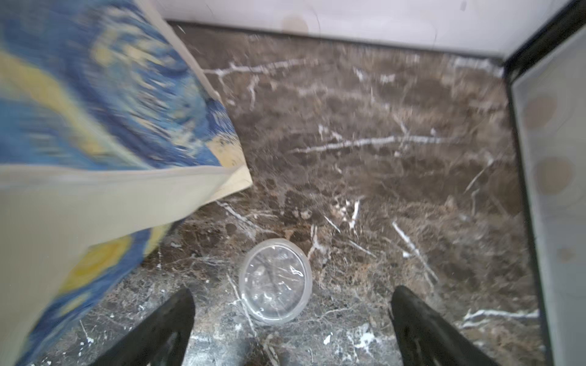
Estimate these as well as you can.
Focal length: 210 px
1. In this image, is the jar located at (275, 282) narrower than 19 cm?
yes
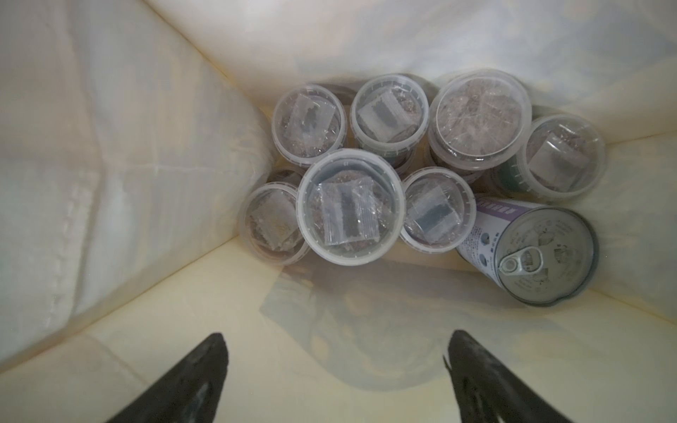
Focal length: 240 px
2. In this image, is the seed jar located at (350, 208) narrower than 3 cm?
no
